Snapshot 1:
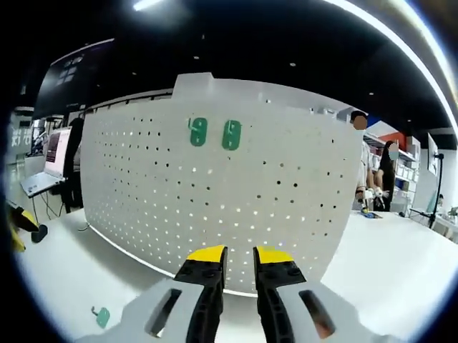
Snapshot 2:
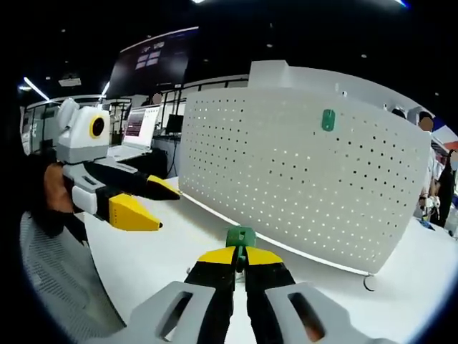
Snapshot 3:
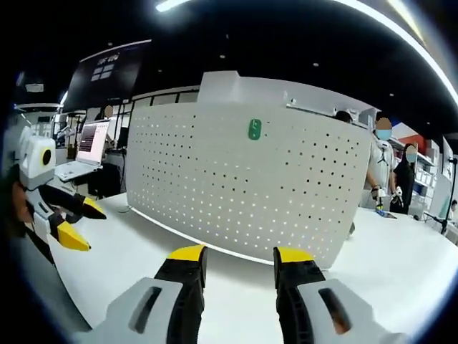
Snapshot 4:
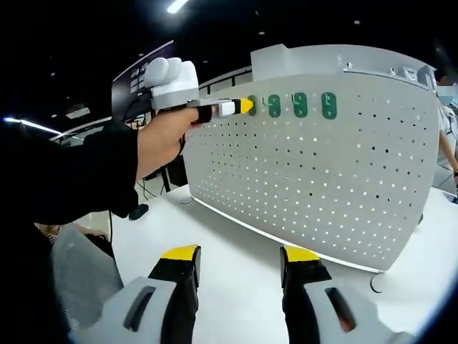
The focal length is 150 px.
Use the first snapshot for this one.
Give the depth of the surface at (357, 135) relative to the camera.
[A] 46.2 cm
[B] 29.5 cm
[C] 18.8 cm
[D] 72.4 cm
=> [C] 18.8 cm
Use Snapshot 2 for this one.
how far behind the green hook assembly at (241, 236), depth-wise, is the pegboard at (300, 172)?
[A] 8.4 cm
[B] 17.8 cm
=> [B] 17.8 cm
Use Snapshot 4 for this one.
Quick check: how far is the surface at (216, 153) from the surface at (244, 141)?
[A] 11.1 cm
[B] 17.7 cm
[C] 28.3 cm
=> [A] 11.1 cm
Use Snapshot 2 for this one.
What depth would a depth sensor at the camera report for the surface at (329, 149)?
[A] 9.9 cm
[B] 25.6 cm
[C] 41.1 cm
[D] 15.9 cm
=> [B] 25.6 cm
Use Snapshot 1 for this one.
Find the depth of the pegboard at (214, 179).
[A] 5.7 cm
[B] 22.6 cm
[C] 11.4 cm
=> [B] 22.6 cm
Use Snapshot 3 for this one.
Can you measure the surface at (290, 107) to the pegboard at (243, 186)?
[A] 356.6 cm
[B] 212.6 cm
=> [B] 212.6 cm
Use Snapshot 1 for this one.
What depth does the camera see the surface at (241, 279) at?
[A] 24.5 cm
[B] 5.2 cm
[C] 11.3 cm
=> [A] 24.5 cm
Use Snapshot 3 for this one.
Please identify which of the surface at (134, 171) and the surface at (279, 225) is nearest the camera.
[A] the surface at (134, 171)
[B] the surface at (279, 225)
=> [B] the surface at (279, 225)
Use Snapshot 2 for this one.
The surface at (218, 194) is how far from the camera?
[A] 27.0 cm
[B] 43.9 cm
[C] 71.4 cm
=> [B] 43.9 cm
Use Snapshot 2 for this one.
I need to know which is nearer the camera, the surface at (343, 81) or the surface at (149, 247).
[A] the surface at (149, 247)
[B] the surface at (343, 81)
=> [A] the surface at (149, 247)
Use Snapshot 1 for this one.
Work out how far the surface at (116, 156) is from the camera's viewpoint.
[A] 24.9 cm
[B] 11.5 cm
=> [A] 24.9 cm
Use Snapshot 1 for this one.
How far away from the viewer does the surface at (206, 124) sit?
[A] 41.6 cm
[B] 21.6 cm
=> [B] 21.6 cm
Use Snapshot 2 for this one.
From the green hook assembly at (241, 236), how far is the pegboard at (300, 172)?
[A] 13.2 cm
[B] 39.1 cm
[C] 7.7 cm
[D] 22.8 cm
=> [D] 22.8 cm
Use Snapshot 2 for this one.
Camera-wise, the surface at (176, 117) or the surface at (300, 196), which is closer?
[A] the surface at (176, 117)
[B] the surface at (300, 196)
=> [B] the surface at (300, 196)
